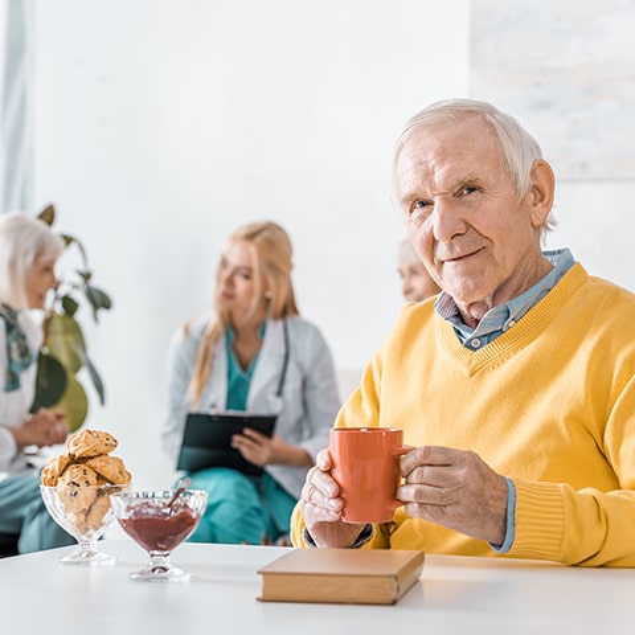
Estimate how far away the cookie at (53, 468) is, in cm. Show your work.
Endpoints: (64, 453), (44, 485)
Physical size ≈ 4.0 cm
Size in pixels = √((64 − 44)² + (485 − 453)²) = 38 px
Focal length ≈ 1230 px
Distance = focal length × physical size / size in pixels = 1230 × 4.0 / 38 = 129.5 cm
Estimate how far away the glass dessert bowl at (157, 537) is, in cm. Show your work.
Endpoints: (110, 501), (207, 501)
Physical size ≈ 9.5 cm
Size in pixels = 207 − 110 = 97 px
Distance = focal length × physical size / size in pixels = 1230 × 9.5 / 97 = 120.5 cm
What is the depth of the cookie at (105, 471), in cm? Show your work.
Endpoints: (86, 460), (130, 482)
Physical size ≈ 5.2 cm
Size in pixels = √((130 − 86)² + (482 − 460)²) = 49 px
Distance = focal length × physical size / size in pixels = 1230 × 5.2 / 49 = 130.5 cm
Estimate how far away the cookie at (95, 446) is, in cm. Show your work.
Endpoints: (66, 451), (117, 441)
Physical size ≈ 5.5 cm
Size in pixels = √((117 − 66)² + (451 − 441)²) = 52 px
Distance = focal length × physical size / size in pixels = 1230 × 5.5 / 52 = 130.1 cm
